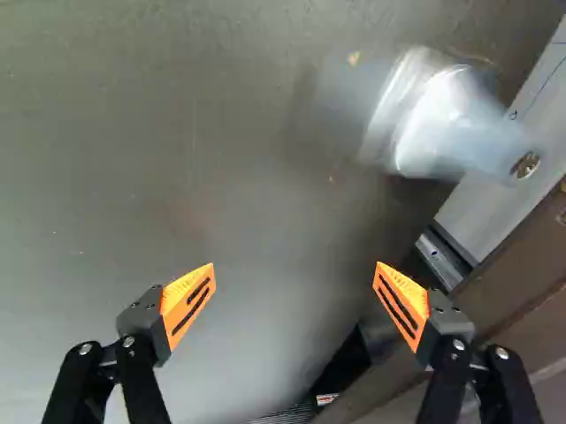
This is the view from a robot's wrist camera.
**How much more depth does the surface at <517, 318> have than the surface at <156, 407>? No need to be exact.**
8 centimetres.

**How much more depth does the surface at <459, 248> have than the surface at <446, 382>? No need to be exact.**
46 centimetres.

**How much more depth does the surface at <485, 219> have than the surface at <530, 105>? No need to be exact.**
9 centimetres.

